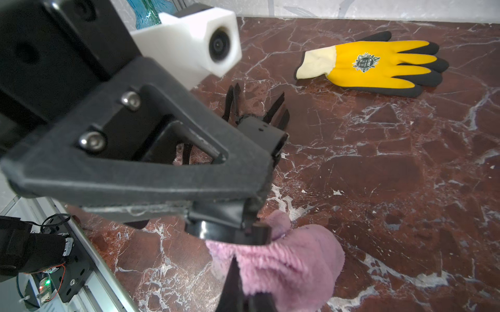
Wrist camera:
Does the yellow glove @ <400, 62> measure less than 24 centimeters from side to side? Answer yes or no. yes
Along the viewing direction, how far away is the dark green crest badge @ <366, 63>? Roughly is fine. Somewhere near 33 centimeters.
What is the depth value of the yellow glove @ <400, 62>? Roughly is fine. Roughly 31 centimeters from the viewpoint.
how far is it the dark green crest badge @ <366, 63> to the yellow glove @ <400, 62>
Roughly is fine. 5 centimeters
